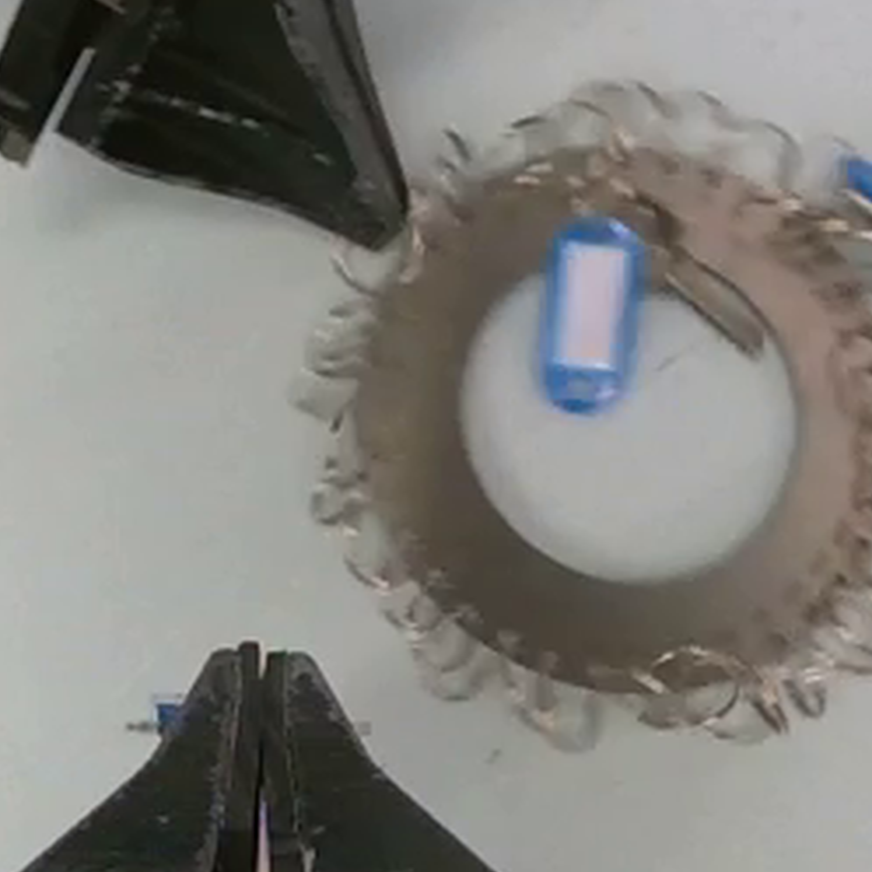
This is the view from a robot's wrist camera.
**Question:** The blue-tagged key located at [597, 267] — how wide is it in reality?
**Answer:** That'd be about 22 millimeters.

**Question:** Along whichever side is longest, how long is the blue-tagged key located at [597, 267]?
**Answer:** 51 millimeters.

**Question:** Checking: how far is the blue-tagged key located at [597, 267] from my camera right now?
**Answer:** I'd say 344 millimeters.

